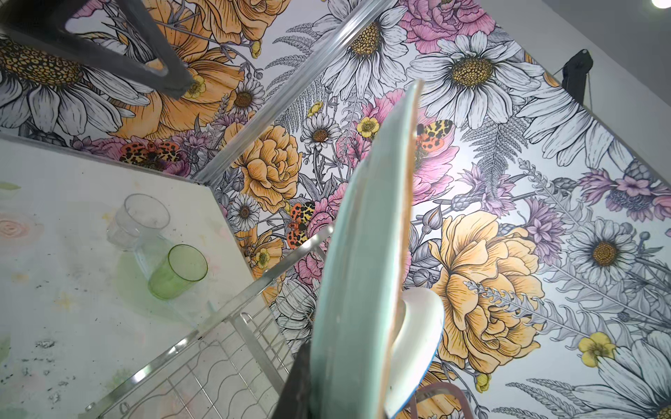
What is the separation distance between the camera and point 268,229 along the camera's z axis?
31.15 inches

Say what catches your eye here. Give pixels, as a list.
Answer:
- clear glass (142, 220)

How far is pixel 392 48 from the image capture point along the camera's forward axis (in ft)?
2.242

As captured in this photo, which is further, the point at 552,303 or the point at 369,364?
the point at 552,303

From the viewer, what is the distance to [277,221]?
2.566 feet

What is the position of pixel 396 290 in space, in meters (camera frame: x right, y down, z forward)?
(0.017, 0.017, 0.061)

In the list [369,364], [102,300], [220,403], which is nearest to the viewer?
[369,364]

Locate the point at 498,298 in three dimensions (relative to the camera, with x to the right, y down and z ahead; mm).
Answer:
(404, 170, 559)

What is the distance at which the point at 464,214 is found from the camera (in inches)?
23.46

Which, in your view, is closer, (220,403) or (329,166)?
(220,403)

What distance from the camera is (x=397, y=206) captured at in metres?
0.063

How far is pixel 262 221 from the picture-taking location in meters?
0.803

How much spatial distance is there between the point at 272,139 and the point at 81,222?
20.70 inches

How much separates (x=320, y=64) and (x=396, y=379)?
80.0cm

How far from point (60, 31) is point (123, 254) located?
18.87 inches

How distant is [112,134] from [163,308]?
434 mm

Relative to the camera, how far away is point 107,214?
498 mm

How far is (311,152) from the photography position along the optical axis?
29.69 inches
